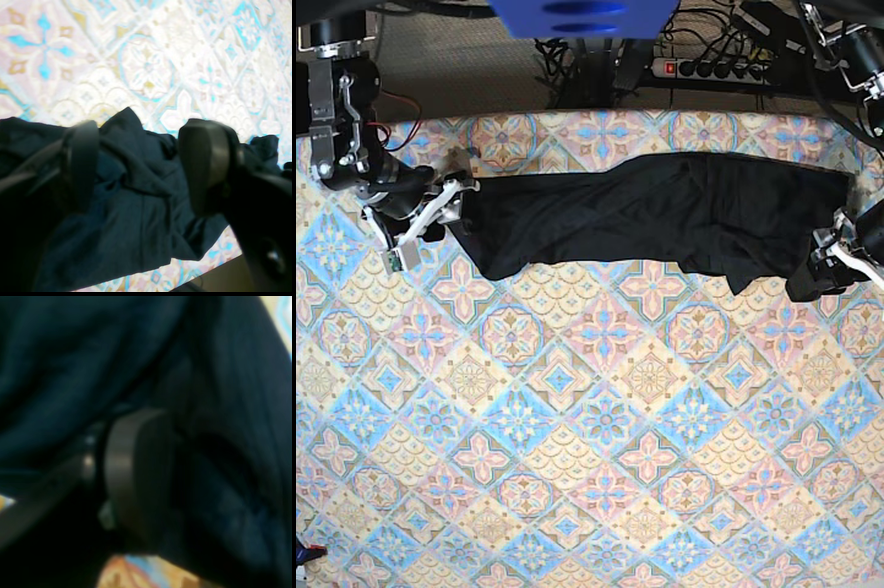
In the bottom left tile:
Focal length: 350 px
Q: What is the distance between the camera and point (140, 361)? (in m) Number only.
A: 0.141
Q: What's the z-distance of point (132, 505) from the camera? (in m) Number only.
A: 0.086
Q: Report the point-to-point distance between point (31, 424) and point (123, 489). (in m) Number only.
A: 0.097
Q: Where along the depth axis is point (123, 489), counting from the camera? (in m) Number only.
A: 0.085
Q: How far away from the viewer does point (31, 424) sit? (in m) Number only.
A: 0.170
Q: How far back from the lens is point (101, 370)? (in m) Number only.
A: 0.150
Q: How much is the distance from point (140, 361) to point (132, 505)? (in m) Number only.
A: 0.072
